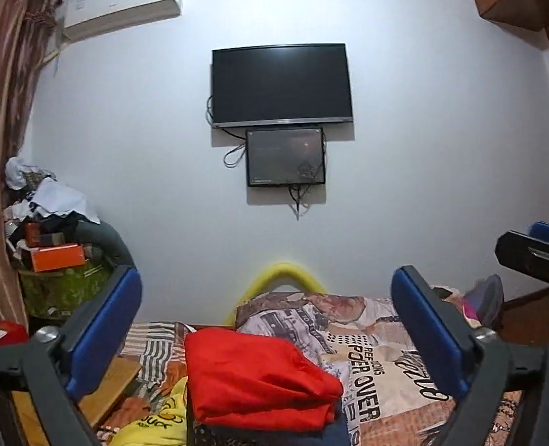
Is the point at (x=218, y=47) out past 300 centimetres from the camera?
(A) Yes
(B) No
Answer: B
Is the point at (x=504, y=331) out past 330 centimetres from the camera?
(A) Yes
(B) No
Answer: B
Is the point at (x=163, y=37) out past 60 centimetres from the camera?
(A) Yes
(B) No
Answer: A
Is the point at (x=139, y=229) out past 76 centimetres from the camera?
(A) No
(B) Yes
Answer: B
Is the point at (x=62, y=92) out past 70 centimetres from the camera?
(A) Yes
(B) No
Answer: A
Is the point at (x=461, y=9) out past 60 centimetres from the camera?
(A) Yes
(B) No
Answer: A
